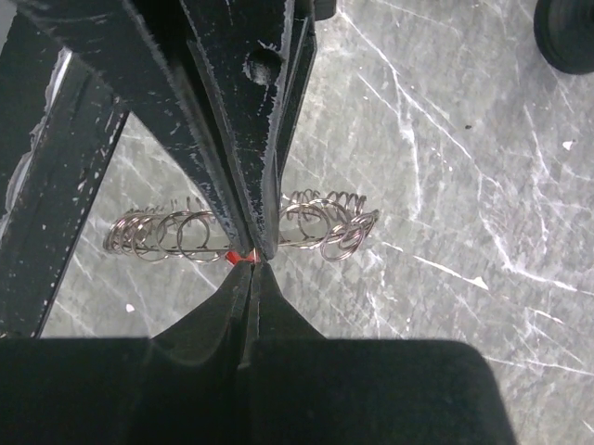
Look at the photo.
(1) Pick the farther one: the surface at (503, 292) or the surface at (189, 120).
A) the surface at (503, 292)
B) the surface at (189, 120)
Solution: A) the surface at (503, 292)
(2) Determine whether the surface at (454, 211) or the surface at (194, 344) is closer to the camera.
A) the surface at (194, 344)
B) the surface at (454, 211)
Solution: A) the surface at (194, 344)
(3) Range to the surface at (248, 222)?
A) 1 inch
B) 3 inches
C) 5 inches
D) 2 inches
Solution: C) 5 inches
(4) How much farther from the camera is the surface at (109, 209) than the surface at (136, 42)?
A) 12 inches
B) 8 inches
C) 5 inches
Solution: A) 12 inches
